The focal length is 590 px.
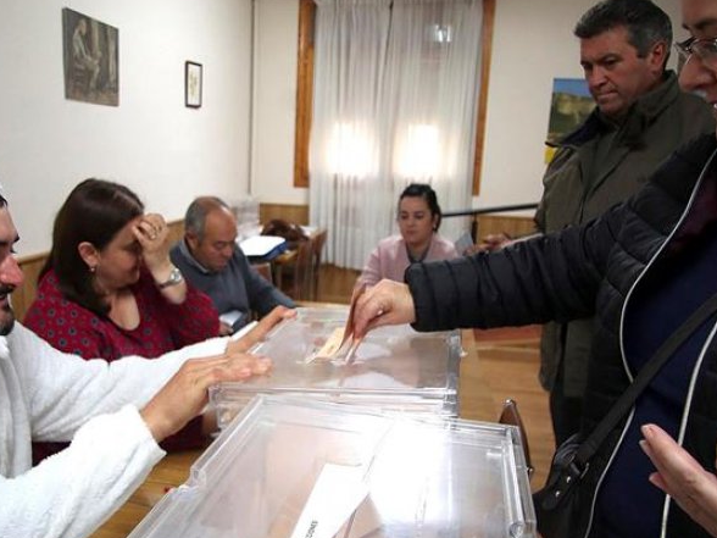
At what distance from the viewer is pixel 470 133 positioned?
203 inches

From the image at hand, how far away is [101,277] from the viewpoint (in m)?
1.79

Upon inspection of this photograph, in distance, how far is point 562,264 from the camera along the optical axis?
3.66 feet

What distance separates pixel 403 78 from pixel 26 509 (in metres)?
4.85

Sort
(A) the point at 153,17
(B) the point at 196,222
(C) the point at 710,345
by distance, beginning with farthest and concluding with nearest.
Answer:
(A) the point at 153,17
(B) the point at 196,222
(C) the point at 710,345

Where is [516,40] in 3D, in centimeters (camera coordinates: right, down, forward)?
(132, -191, 504)

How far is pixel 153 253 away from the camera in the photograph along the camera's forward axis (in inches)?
75.0

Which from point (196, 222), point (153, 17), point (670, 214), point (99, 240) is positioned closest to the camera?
point (670, 214)

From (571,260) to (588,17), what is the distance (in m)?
1.09

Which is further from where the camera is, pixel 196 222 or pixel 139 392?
pixel 196 222

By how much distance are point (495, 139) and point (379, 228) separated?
1.28 m

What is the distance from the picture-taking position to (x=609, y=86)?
180cm

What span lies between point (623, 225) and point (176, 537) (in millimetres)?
784

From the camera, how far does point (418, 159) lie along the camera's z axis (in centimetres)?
527

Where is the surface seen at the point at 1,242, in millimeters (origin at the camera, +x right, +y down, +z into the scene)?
(-644, -48, 1064)

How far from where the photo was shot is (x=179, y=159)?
4.09m

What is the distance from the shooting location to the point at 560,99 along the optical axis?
506cm

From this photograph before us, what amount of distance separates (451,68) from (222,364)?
4495 millimetres

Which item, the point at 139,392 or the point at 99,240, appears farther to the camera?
the point at 99,240

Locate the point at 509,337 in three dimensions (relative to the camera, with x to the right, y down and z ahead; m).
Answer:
(1.18, 0.54, 4.65)

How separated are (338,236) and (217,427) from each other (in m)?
4.32

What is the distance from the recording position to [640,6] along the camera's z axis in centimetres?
171

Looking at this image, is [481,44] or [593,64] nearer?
[593,64]
